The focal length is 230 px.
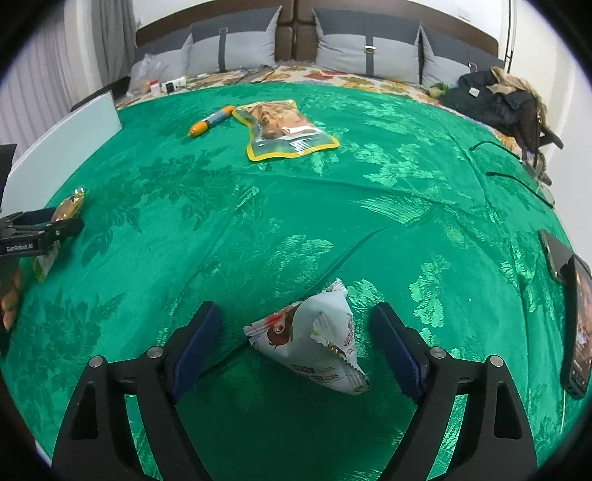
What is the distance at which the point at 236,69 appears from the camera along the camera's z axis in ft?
3.093

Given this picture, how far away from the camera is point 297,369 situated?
0.087 meters

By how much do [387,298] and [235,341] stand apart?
0.088m

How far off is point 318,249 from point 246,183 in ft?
0.293

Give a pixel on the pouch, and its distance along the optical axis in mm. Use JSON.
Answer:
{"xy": [283, 129], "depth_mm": 217}

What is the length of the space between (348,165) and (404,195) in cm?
6.0

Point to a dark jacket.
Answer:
(492, 96)

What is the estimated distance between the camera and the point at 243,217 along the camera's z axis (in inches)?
6.38

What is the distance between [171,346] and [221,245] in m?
0.085

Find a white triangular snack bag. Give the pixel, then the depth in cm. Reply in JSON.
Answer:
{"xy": [314, 340], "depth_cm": 8.0}

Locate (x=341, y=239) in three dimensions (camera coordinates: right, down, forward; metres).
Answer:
(0.032, -0.004, 0.148)

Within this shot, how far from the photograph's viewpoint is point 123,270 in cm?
13.5

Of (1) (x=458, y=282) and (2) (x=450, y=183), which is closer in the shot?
(1) (x=458, y=282)

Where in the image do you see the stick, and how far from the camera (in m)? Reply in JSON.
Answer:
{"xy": [211, 121], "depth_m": 0.267}

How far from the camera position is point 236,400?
90 millimetres

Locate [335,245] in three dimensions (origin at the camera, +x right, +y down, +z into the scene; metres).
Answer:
(0.027, 0.000, 0.145)

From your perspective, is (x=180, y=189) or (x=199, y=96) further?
(x=199, y=96)

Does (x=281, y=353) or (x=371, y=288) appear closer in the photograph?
(x=281, y=353)

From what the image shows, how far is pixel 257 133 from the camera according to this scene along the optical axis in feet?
0.741

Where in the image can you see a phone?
(577,318)

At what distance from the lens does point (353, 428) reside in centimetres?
8.0

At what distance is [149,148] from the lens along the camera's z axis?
0.258m
